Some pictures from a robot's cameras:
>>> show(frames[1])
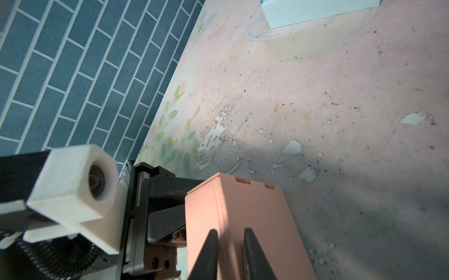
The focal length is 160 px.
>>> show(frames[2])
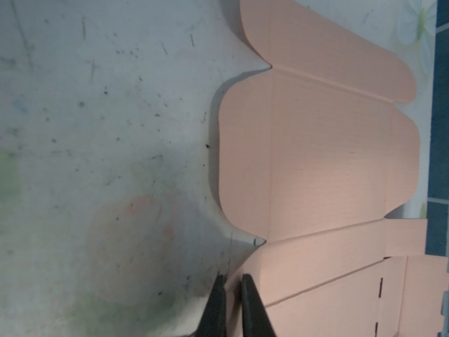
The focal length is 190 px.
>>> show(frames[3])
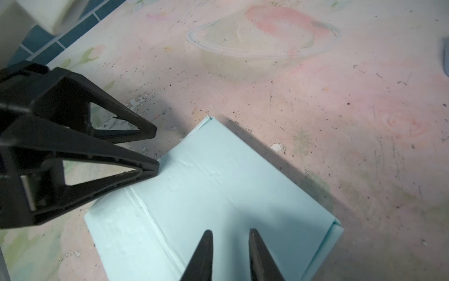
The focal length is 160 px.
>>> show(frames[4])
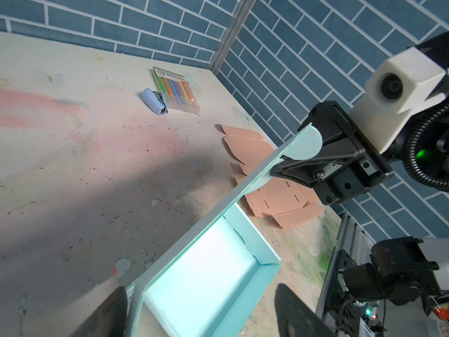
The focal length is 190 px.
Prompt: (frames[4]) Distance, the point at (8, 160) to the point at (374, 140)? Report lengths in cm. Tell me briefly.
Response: Straight line: 42.5 centimeters.

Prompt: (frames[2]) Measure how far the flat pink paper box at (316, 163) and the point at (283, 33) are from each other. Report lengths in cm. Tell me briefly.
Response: Around 7.9 centimeters, point to point.

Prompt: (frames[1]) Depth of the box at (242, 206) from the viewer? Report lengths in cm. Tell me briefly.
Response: The box at (242, 206) sits about 11.5 centimeters away.

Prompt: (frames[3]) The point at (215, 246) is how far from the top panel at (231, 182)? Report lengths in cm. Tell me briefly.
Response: Close to 4.5 centimeters.

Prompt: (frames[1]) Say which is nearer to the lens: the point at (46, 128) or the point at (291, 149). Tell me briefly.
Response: I'd say the point at (291, 149).

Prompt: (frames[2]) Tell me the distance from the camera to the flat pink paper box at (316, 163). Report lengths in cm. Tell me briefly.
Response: It's 12.8 centimeters away.

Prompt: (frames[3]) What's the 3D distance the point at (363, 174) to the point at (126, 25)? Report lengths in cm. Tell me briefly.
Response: The distance is about 55.4 centimeters.

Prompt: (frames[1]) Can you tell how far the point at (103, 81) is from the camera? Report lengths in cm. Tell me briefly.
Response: It's 48.2 centimeters away.

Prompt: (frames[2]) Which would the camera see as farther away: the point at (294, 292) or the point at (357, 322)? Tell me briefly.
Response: Probably the point at (357, 322).

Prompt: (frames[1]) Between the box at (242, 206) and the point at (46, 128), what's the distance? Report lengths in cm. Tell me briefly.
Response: Somewhere around 61.0 centimeters.

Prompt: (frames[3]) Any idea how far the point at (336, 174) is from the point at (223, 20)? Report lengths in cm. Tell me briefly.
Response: 33.8 centimeters

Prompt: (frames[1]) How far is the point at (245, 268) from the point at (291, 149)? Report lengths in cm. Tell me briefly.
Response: Around 14.3 centimeters, point to point.

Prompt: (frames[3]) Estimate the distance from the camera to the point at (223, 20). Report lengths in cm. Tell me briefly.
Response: It's 32.8 centimeters away.

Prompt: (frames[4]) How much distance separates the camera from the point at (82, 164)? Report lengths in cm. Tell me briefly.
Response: About 25.9 centimeters.

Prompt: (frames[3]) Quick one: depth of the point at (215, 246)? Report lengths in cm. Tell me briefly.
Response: Roughly 11.4 centimeters from the viewpoint.

